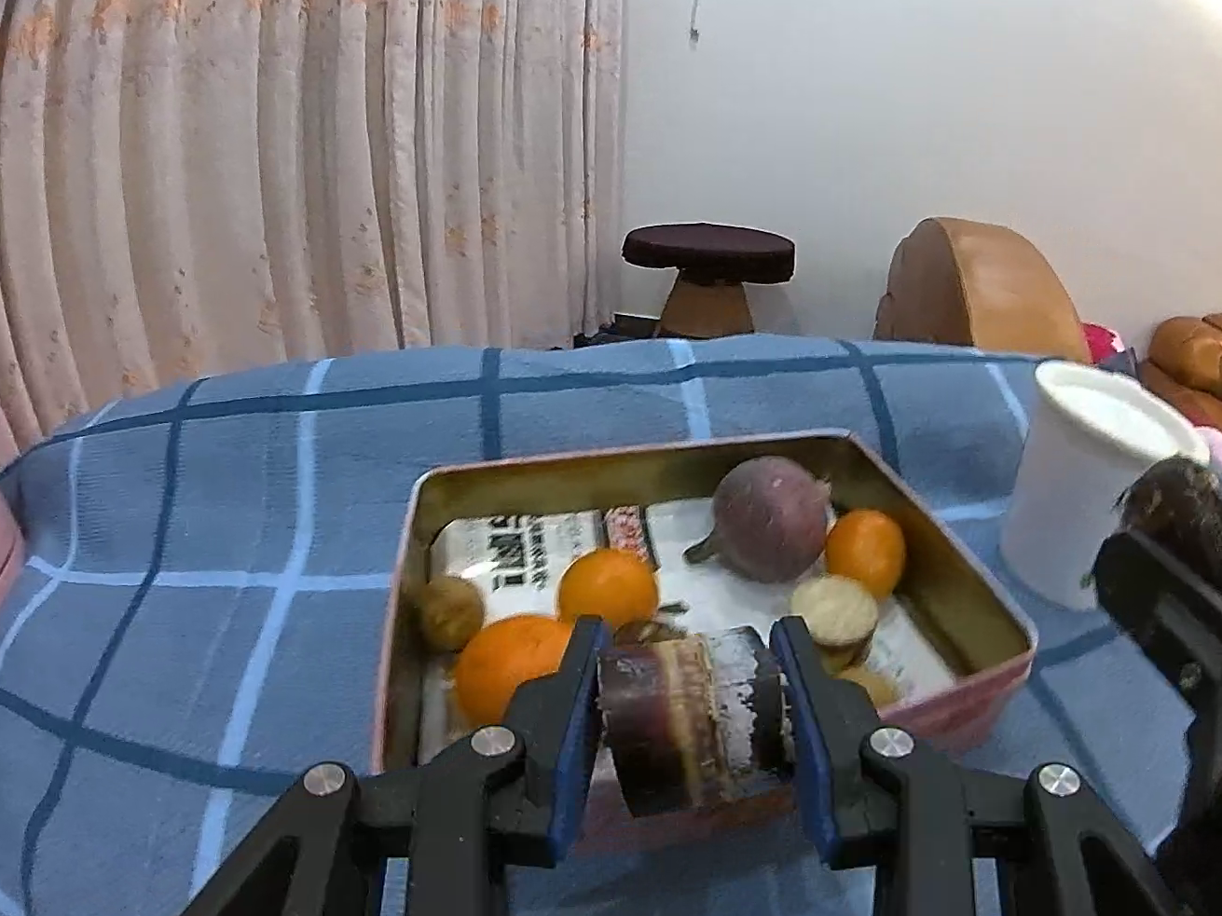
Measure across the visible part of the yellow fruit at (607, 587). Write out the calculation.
Physical span ≈ 3.5 cm
Edges: (561, 579), (658, 596)
Span in the image = √((658 − 561)² + (596 − 579)²) = 98 px
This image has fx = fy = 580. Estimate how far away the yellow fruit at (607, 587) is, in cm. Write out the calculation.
Depth = focal length × physical span / span in the image = 580 × 3.5 / 98 = 20.7 cm
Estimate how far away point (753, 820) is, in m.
0.150
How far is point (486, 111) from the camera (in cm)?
137.3
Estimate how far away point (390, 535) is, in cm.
24.9
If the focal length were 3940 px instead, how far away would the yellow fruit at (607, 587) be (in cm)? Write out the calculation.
Depth = focal length × physical span / span in the image = 3940 × 3.5 / 98 = 140.7 cm
